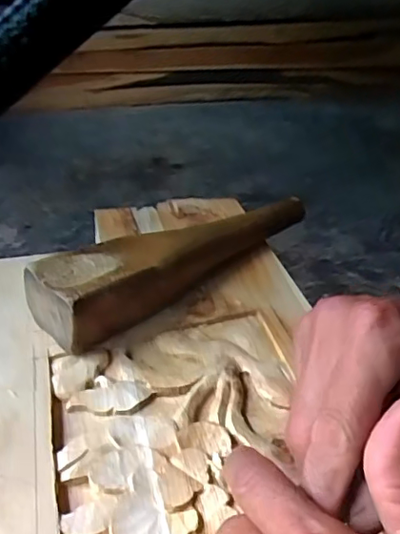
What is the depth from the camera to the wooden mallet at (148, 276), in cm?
45.0
